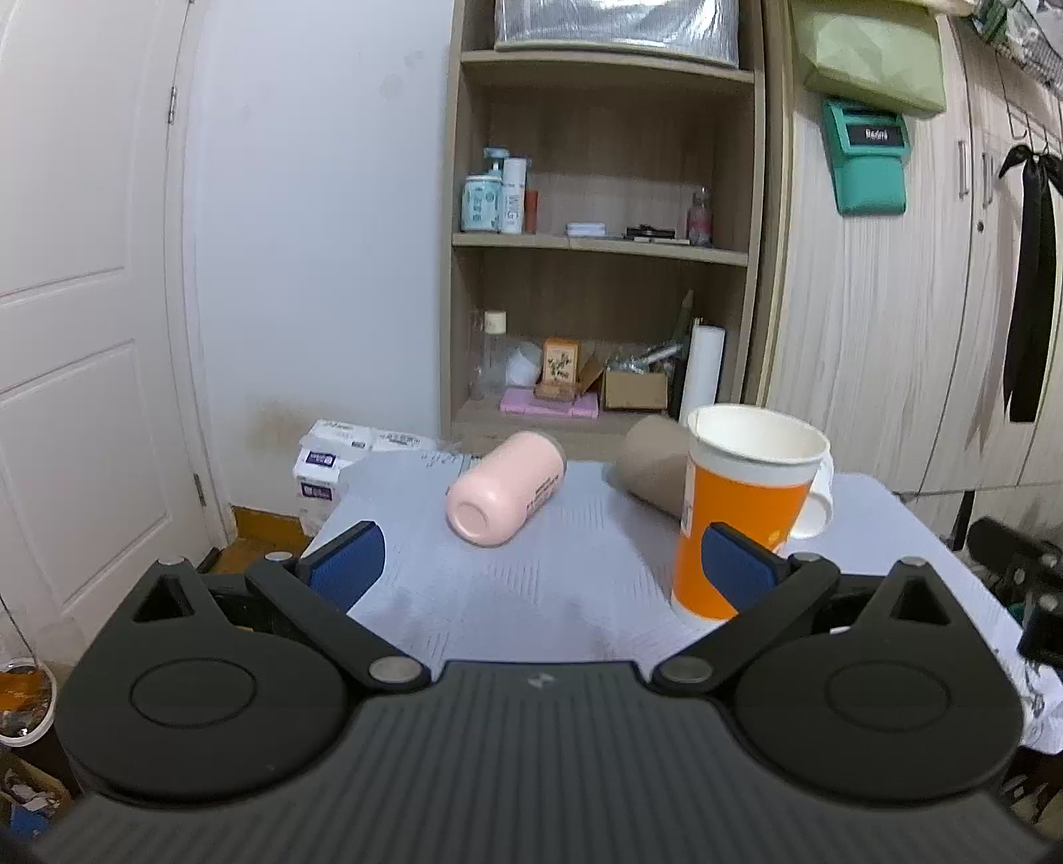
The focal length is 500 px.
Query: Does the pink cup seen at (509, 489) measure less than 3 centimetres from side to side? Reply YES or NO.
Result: NO.
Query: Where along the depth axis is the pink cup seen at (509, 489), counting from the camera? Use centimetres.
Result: ~36.2 centimetres.
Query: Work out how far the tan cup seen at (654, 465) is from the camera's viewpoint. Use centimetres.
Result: ~41.2 centimetres.
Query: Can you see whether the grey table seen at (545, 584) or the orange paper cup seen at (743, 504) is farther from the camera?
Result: The grey table.
